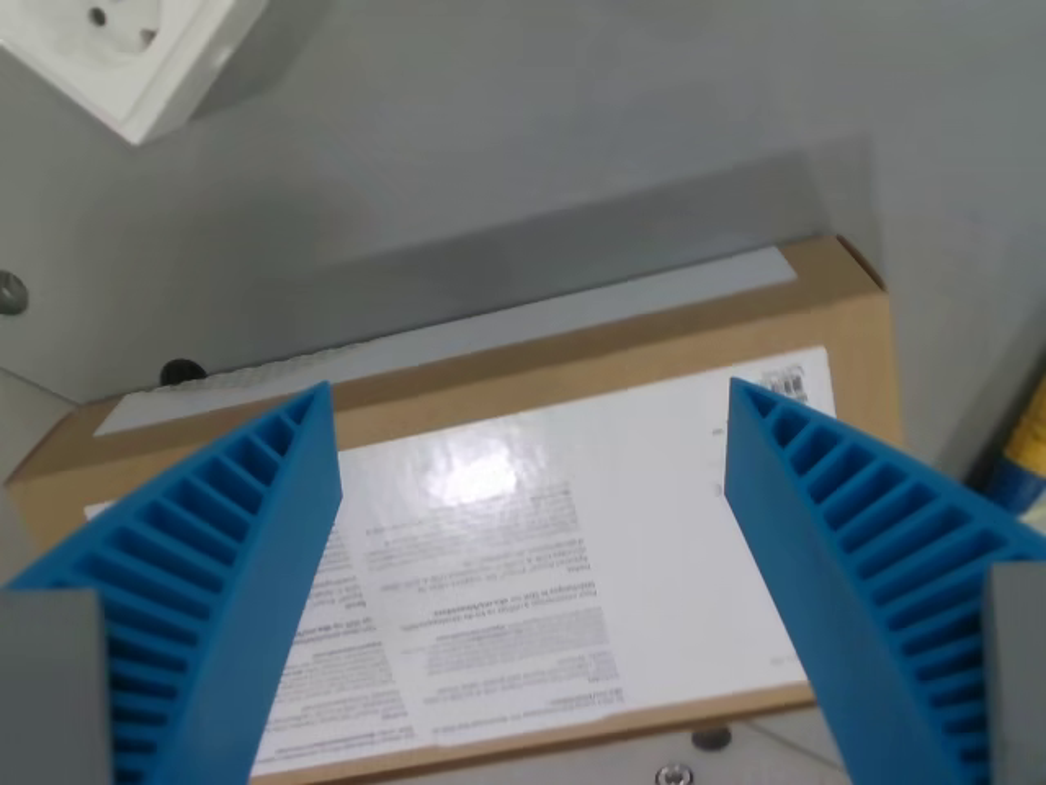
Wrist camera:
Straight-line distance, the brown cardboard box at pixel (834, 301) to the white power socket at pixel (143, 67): 209 millimeters.
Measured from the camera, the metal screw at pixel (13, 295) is 361 millimeters away.
